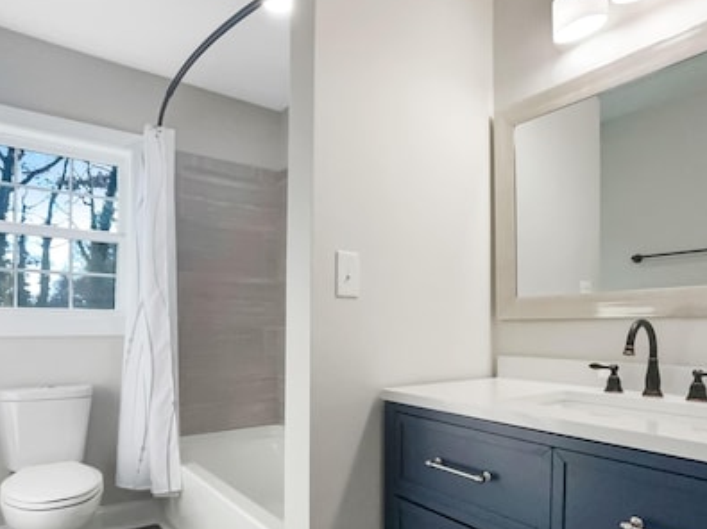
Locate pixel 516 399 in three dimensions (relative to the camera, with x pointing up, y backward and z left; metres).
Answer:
(-0.37, -1.24, -0.44)

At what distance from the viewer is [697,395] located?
3.91 feet

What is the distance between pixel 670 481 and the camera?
787mm

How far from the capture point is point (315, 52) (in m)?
1.32

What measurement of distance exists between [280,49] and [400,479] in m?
2.18

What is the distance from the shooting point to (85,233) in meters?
2.54

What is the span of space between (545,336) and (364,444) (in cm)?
75

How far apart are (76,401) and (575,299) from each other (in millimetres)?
2167

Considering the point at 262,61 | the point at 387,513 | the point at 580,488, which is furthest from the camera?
the point at 262,61

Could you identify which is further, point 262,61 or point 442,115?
point 262,61

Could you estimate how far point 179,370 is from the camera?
2645mm

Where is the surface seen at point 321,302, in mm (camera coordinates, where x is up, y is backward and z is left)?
(-110, -1263, 87)

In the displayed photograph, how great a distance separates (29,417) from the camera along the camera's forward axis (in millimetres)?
2008

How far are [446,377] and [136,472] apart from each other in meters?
1.62

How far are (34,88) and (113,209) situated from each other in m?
0.65

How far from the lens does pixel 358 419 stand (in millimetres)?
1313

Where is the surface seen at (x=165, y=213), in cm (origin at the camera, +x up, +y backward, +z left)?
(24, -239, 94)

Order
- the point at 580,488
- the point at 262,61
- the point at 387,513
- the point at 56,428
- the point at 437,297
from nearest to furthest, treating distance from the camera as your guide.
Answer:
the point at 580,488 → the point at 387,513 → the point at 437,297 → the point at 56,428 → the point at 262,61

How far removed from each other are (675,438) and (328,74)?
1161mm

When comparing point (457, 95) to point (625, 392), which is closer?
point (625, 392)

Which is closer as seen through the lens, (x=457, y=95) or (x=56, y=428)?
(x=457, y=95)

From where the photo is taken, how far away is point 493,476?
106cm

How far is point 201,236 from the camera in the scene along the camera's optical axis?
9.26ft
